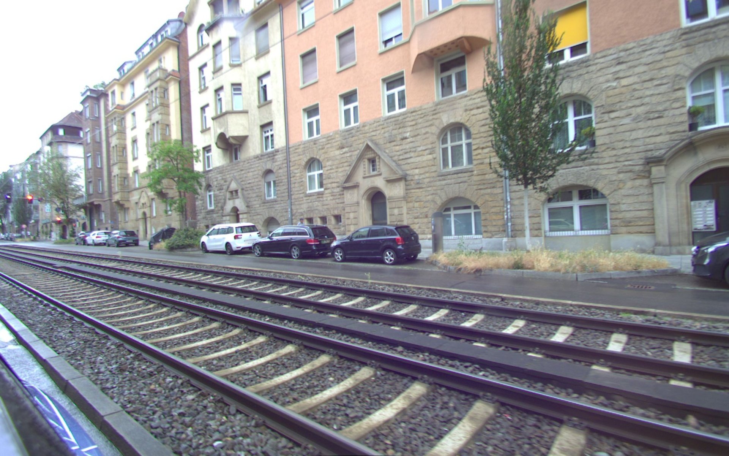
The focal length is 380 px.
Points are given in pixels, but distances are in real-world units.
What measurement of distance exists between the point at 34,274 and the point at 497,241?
18670 mm

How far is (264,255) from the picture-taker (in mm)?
18629

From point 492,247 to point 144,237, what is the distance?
3805cm

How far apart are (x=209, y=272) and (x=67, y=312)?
551 centimetres

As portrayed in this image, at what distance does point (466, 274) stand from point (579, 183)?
6.09 metres

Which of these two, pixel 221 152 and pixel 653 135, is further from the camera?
pixel 221 152

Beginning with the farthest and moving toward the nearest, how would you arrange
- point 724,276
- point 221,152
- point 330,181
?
point 221,152
point 330,181
point 724,276

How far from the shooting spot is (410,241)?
44.8 ft

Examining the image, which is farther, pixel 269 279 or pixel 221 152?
pixel 221 152

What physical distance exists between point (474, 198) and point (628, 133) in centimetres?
571

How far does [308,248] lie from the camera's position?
1637cm

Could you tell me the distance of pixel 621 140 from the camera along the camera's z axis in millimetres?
12827

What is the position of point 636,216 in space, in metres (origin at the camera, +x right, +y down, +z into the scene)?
(9.23, -0.35, 12.61)

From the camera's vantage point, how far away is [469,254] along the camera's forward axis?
1372 cm

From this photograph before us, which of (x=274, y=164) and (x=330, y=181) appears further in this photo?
(x=274, y=164)

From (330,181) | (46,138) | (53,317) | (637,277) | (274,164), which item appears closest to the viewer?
(53,317)

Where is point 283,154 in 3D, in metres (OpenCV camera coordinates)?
(-4.97, -4.63, 24.83)

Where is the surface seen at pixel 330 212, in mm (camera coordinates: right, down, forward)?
(-1615, -785, 21934)

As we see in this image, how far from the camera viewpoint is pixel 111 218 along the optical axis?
4817cm

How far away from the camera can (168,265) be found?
53.1 ft

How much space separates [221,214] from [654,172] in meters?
27.1

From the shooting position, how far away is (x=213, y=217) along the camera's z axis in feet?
101

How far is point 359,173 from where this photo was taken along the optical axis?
20.4 metres
